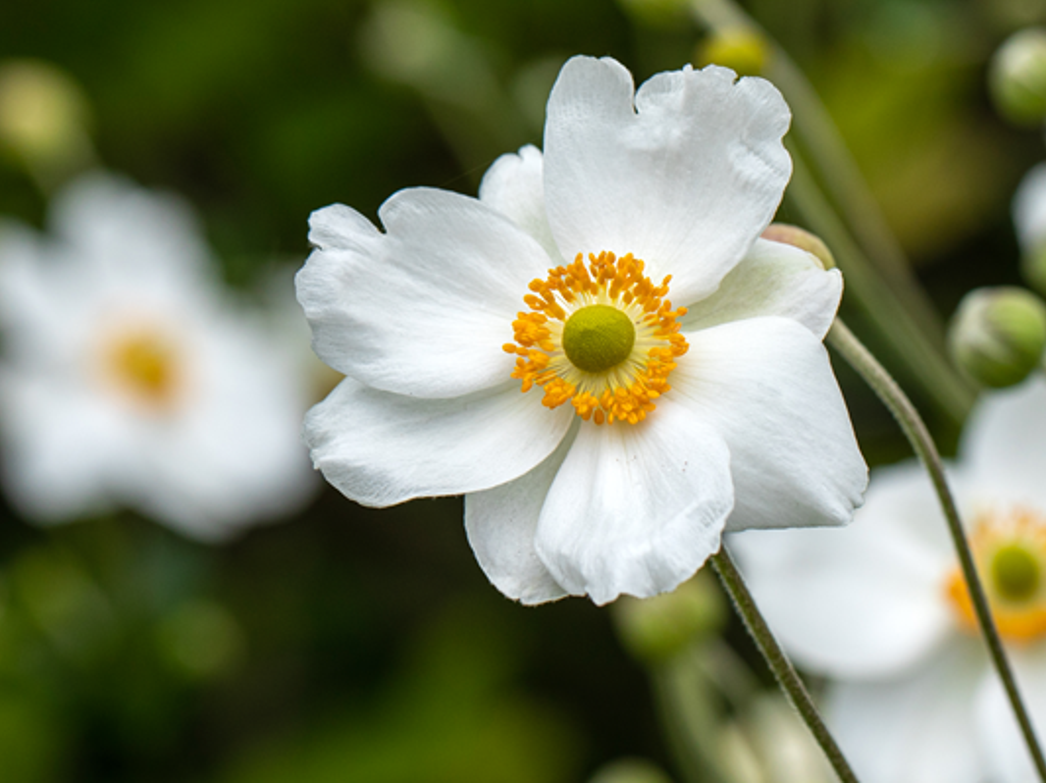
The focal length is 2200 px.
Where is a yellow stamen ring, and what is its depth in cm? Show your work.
Position in the image: (599, 338)
Edge pixels: (513, 318), (681, 354)
Size in the image = √((681 − 513)² + (354 − 318)²) = 172 px
Physical size ≈ 1.9 cm
Depth = focal length × physical size ÷ size in the image = 2200 × 1.9 ÷ 172 = 24.3 cm
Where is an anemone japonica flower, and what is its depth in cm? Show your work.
Position in the image: (591, 340)
Edge pixels: (309, 430), (836, 275)
Size in the image = √((836 − 309)² + (430 − 275)²) = 549 px
Physical size ≈ 6.0 cm
Depth = focal length × physical size ÷ size in the image = 2200 × 6.0 ÷ 549 = 24.0 cm
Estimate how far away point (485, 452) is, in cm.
24.1
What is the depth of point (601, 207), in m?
0.24
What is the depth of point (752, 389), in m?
0.23
